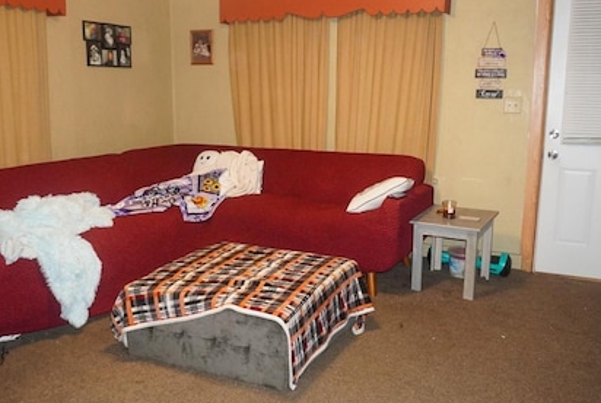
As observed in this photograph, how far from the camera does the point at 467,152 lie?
4527 millimetres

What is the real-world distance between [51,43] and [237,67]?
1499 millimetres

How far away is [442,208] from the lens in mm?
4265

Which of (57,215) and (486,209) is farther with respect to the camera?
(486,209)

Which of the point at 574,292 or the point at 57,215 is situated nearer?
the point at 57,215

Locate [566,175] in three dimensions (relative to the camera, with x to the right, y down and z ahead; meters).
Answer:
(1.88, -0.18, 4.28)

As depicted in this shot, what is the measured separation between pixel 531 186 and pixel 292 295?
94.9 inches

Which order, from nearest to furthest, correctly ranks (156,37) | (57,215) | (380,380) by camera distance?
(380,380) → (57,215) → (156,37)

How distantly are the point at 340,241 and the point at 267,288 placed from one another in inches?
47.2

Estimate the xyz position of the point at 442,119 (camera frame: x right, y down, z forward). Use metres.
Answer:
(1.07, -0.62, 4.56)

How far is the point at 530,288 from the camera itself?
407 cm

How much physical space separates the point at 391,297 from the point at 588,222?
60.7 inches

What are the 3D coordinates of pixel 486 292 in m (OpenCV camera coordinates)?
(1.23, 0.60, 3.99)

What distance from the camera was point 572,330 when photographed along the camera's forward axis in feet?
11.0

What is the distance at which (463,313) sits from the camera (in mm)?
3615

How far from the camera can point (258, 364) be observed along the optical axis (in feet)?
8.67

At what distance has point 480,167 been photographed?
177 inches

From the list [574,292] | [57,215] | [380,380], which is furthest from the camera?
[574,292]

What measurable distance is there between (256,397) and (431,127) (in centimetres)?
268

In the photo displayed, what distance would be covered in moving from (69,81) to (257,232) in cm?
184

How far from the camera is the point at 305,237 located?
3987 millimetres

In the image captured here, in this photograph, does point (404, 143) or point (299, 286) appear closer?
point (299, 286)

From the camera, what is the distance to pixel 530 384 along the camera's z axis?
2.74 metres
